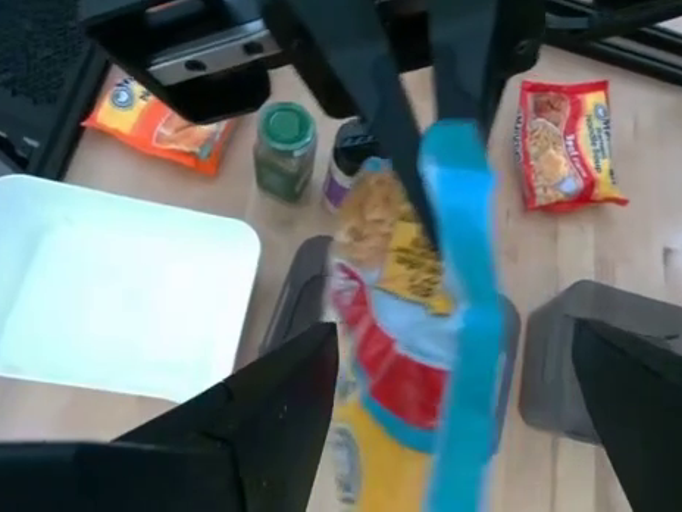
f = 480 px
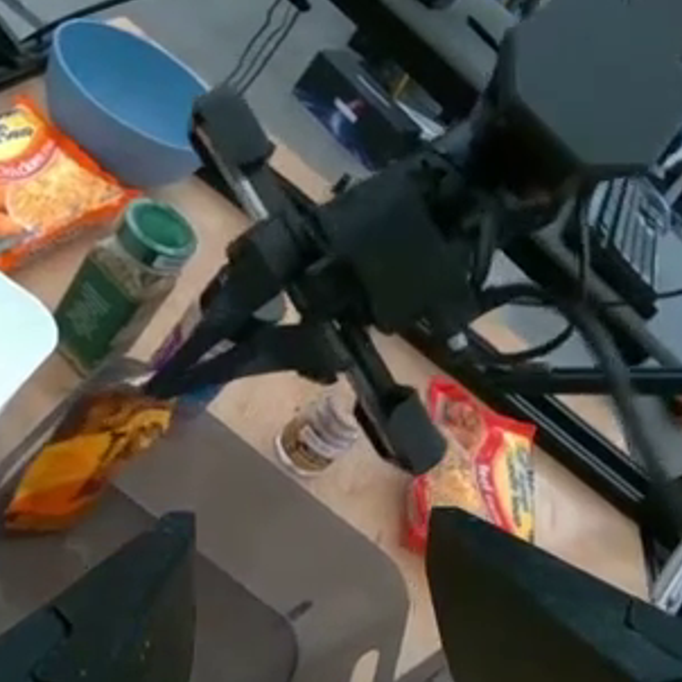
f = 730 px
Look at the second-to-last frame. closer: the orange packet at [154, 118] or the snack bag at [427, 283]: snack bag
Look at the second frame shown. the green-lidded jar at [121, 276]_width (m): 0.05
